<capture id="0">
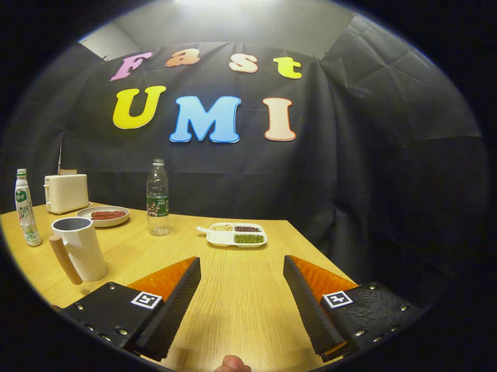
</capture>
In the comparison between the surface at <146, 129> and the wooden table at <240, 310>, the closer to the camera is the wooden table at <240, 310>.
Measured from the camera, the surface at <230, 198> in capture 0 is 801 millimeters away.
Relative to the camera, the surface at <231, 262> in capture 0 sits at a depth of 302 millimeters.
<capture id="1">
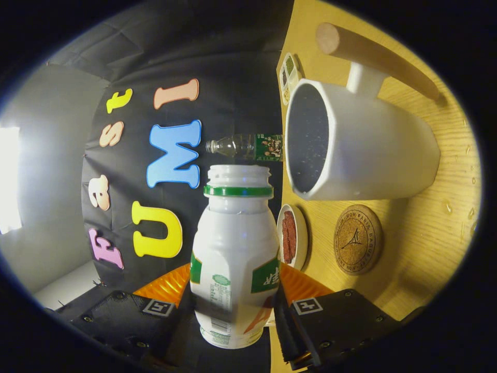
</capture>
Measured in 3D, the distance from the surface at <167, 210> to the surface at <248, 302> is 791 millimeters.
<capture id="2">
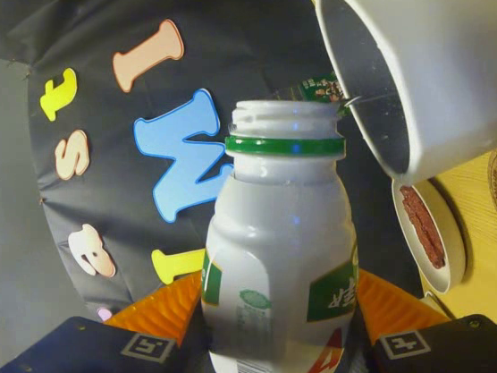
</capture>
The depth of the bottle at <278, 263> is 87 millimeters.
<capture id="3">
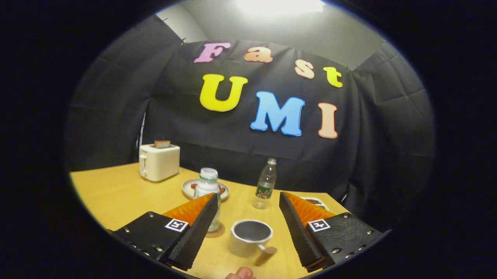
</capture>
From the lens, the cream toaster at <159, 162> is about 434 millimeters away.
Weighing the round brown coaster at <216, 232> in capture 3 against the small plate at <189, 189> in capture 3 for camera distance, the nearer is the round brown coaster.
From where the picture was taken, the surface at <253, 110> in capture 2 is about 89 millimeters away.
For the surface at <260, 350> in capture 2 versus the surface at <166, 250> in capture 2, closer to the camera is the surface at <260, 350> in capture 2.
